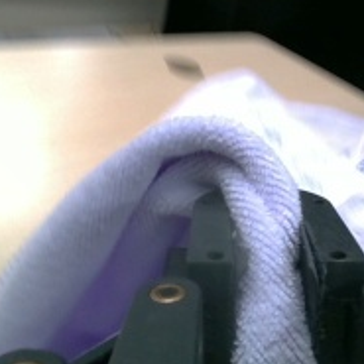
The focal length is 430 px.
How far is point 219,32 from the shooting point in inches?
56.46

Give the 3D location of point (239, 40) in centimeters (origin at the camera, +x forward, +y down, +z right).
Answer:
(72.9, -24.2, 9.9)

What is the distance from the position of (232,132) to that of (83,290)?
2.89 inches

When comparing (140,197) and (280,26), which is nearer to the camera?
(140,197)

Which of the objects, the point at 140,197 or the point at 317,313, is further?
the point at 140,197

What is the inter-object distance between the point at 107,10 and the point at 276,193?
180.7cm

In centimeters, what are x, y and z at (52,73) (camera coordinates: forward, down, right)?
(46.2, -11.3, -13.4)

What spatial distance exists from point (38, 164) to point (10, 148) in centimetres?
2.7

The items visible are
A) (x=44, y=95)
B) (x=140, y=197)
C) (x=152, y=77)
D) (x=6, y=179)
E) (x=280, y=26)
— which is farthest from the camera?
(x=280, y=26)

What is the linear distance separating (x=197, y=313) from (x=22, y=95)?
0.392 m

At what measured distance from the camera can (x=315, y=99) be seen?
60.2cm

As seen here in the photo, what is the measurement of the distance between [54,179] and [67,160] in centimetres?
3.0

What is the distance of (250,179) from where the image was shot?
9.8 cm

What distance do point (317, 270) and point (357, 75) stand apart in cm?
118.1

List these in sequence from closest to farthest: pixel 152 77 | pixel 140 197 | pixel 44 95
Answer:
pixel 140 197, pixel 44 95, pixel 152 77

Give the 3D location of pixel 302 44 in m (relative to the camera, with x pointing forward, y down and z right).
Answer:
(1.227, -0.401, 0.351)

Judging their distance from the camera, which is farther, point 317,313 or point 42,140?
point 42,140

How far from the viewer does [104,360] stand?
0.214ft

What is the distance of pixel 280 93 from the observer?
1.912ft

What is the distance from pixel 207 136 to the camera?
0.326 feet

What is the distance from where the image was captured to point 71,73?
473 mm

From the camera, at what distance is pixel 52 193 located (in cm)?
31.2

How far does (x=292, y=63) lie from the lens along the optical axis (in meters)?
0.703
